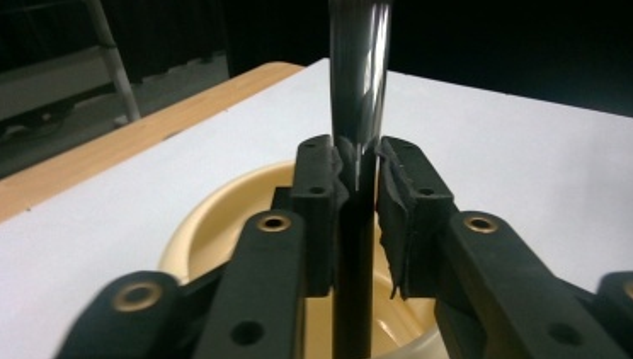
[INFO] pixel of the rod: <358, 82>
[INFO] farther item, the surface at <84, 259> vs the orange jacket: Not in frame
